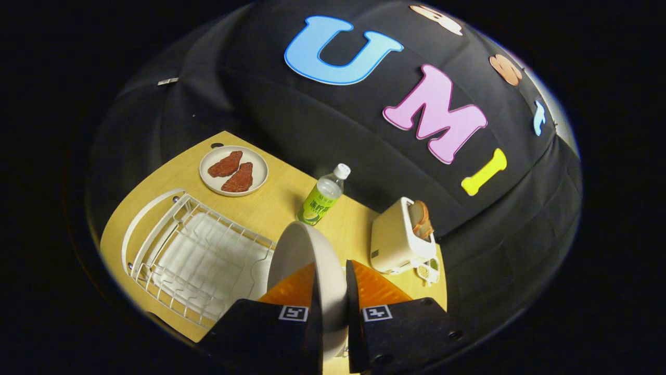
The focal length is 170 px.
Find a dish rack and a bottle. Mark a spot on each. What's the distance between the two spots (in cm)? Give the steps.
Dish rack: at (200, 260), depth ≈ 22.7 cm
Bottle: at (324, 196), depth ≈ 34.8 cm
Difference in the image plane ≈ 28.0 cm
Depth difference = 34.8 − 22.7 = 12.1 cm
Straight-line distance = √(difference in the image plane² + depth difference²) = √(28.0² + 12.1²) = 30.5 cm
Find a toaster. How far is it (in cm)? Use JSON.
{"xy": [397, 241], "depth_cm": 38.8}
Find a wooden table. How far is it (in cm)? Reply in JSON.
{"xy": [270, 201], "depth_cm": 43.3}
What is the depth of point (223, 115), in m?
0.50
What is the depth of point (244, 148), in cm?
47.2
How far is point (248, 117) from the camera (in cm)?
51.0
